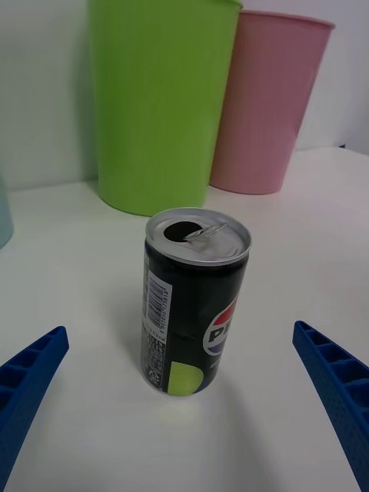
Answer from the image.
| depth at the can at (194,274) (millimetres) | 133 |
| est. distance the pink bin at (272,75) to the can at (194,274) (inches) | 13.6 |
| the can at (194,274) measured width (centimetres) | 4.8 |
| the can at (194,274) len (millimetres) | 112 |
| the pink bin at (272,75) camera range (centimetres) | 37.2 |
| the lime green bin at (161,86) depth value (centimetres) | 29.2 |
